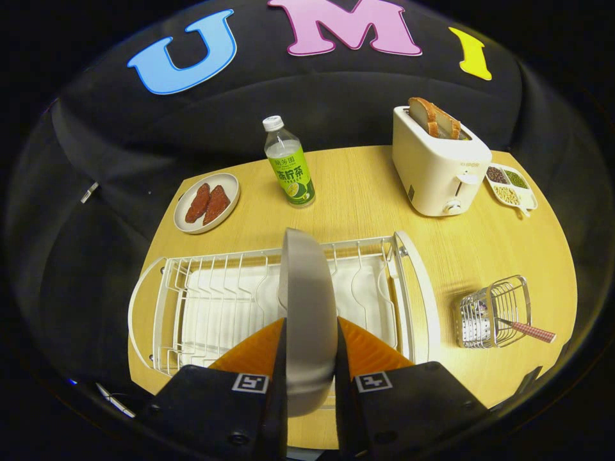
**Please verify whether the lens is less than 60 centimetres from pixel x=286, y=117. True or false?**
True

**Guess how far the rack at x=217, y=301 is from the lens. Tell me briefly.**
I'd estimate 32.5 centimetres.

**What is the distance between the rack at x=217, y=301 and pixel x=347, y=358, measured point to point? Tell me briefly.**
They're about 30.8 centimetres apart.

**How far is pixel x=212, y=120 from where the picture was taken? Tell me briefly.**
The camera is 44.7 centimetres from pixel x=212, y=120.

